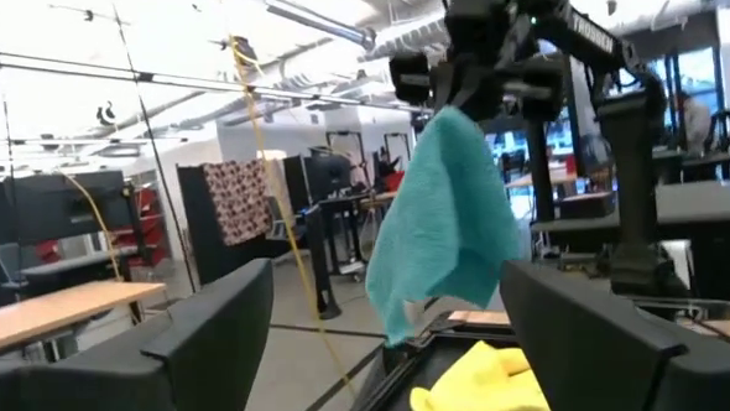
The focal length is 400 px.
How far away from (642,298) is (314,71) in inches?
210.28

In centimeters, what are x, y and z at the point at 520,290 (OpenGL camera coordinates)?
(3.9, -2.1, -10.1)

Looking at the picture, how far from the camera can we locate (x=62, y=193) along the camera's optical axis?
226.9cm

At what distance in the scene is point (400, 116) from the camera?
5.857 meters

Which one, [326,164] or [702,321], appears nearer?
[702,321]

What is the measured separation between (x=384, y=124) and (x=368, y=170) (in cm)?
92.3

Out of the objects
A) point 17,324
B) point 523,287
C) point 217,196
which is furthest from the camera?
point 217,196

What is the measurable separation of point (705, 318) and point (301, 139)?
5.364 meters

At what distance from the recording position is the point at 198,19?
4498mm

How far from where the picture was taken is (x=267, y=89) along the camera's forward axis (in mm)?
5497

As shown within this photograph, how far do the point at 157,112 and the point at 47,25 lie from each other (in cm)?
153.8

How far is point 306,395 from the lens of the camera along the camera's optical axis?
2.311 meters

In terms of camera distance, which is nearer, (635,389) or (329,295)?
(635,389)

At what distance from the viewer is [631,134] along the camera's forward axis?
23.75 inches

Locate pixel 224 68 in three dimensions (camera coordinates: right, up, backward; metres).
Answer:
(-1.957, 1.903, -5.542)

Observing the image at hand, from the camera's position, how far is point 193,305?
0.074 meters

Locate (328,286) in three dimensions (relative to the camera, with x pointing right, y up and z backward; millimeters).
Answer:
(-346, -762, -3766)

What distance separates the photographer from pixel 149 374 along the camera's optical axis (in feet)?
0.169

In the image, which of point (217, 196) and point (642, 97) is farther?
point (217, 196)

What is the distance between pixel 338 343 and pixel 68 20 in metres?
4.121

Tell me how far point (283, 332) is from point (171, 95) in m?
3.692

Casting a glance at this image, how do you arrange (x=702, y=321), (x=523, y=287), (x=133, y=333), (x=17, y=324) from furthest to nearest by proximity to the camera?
1. (x=17, y=324)
2. (x=702, y=321)
3. (x=523, y=287)
4. (x=133, y=333)

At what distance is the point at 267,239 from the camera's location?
6244mm
